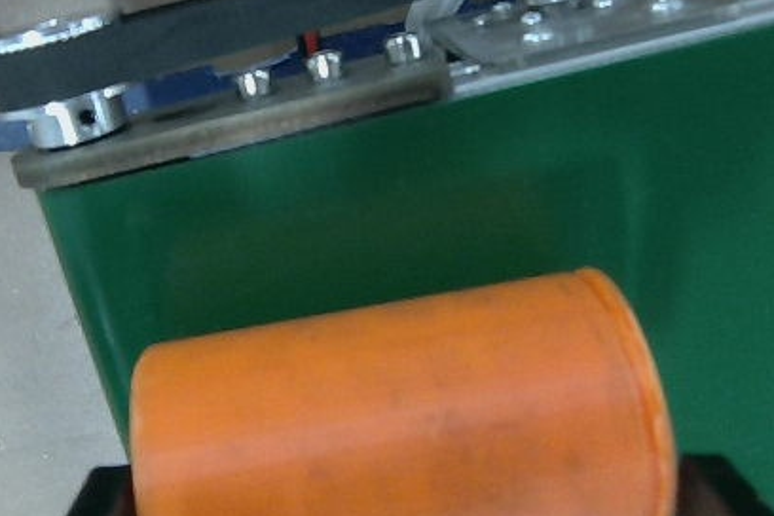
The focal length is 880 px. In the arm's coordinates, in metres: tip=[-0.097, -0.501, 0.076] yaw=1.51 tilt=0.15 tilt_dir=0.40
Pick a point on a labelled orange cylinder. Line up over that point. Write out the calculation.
Labelled orange cylinder: pixel (399, 444)
Spot straight below the gripper: (399, 480)
Error right in the picture ≈ -0.003 m
Error up in the picture ≈ 0.019 m
Picture right, in the arm's axes = (cos(yaw), sin(yaw)) = (cos(1.51), sin(1.51)) = (0.061, 0.998)
Picture up, in the arm's axes = (-sin(yaw), cos(yaw)) = (-0.998, 0.061)
Move = error right × picture right + error up × picture up = -0.003 × (0.061, 0.998) + 0.019 × (-0.998, 0.061) = (-0.019, -0.002) m
Target = tip + move = (-0.097, -0.501) + (-0.019, -0.002) = (-0.116, -0.503) m
Length of the move = √((-0.019)² + (-0.002)²) = 0.019 m
Lined up to begin with (within 0.02 m)? 0.019 < 0.02, so yes
